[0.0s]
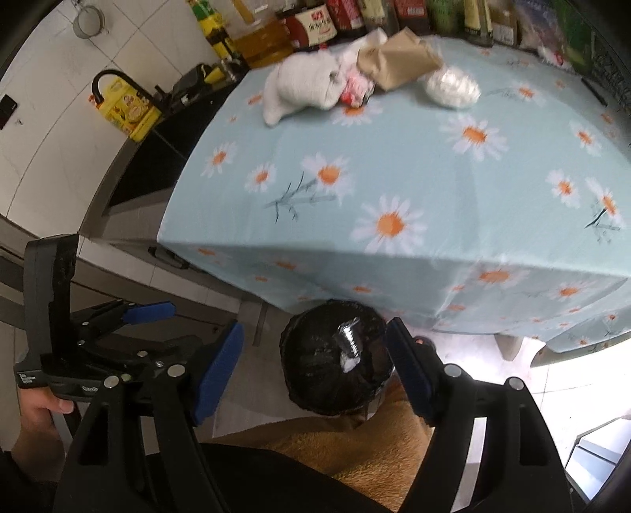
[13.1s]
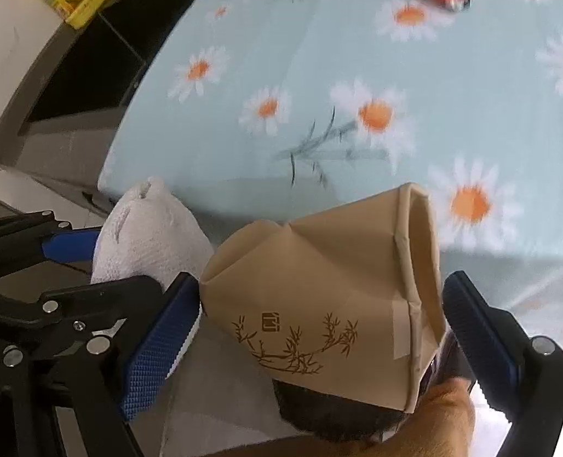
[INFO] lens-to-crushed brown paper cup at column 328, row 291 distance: 9.8 centimetres
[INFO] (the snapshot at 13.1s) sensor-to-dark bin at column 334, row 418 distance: 46.1 centimetres
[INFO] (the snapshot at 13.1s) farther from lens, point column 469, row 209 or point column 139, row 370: Point column 469, row 209
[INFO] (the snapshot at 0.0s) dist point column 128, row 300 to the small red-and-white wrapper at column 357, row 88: 87.4 centimetres
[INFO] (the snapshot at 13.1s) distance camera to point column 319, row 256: 9.7 centimetres
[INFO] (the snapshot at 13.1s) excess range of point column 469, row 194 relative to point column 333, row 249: 5.2 centimetres
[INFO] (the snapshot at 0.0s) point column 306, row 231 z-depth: 19.6 centimetres
